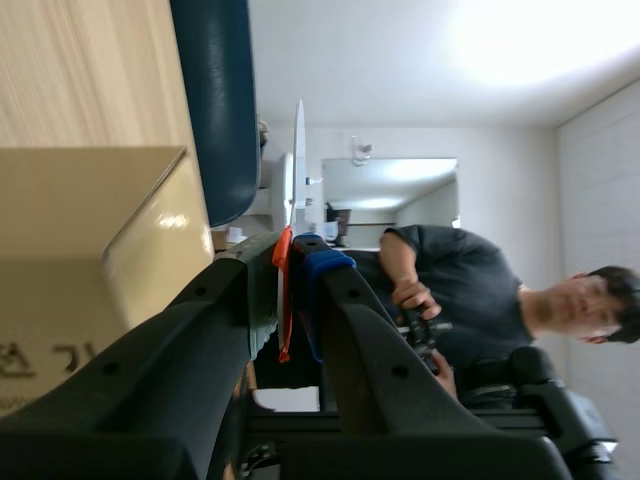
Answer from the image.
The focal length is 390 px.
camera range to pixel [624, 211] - 2.02 m.
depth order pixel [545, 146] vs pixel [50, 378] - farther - Pixel [545, 146].
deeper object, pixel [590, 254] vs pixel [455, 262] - Pixel [590, 254].
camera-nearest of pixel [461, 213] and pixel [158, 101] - Pixel [158, 101].
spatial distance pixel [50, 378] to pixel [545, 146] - 2.94 m.
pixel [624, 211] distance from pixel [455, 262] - 1.55 m.
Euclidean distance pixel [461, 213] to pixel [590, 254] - 0.77 m.
